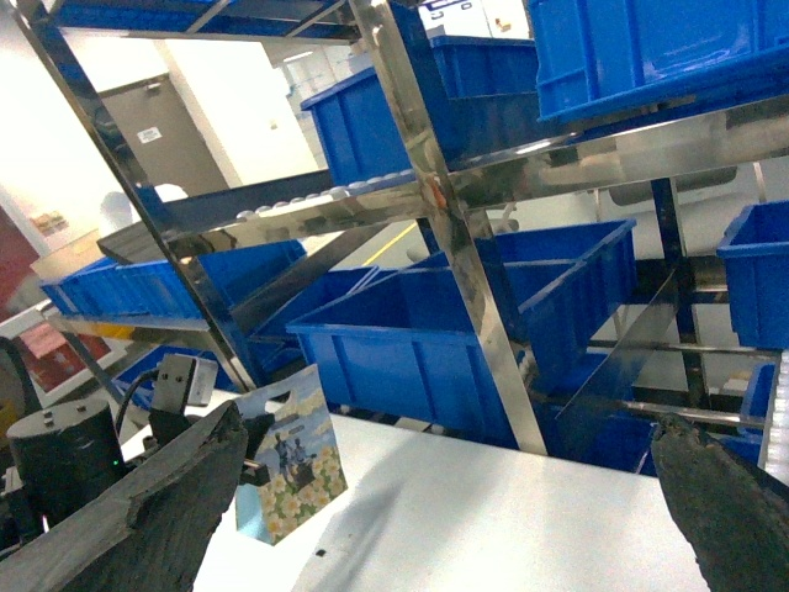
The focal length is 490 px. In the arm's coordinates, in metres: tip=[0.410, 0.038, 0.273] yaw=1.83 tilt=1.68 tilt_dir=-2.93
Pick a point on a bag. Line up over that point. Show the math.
Bag: at (296, 463)
Going straight down, the gripper lands: below the image
Offset right in the image ~ -0.222 m
Offset up in the image ~ 0.317 m
Image right, in the arm's axes = (cos(yaw), sin(yaw)) = (cos(1.83), sin(1.83)) = (-0.256, 0.967)
Image up, in the arm's axes = (-sin(yaw), cos(yaw)) = (-0.967, -0.256)
Move = offset right * image right + offset up * image up = -0.222 * (-0.256, 0.967) + 0.317 * (-0.967, -0.256) = (-0.250, -0.296) m
New position = tip + move = (0.410, 0.038) + (-0.250, -0.296) = (0.160, -0.258) m
Distance to move = sqrt((-0.250)**2 + (-0.296)**2) = 0.387 m
Lined up before the move (within 0.02 m)? 0.387 >= 0.02, so no
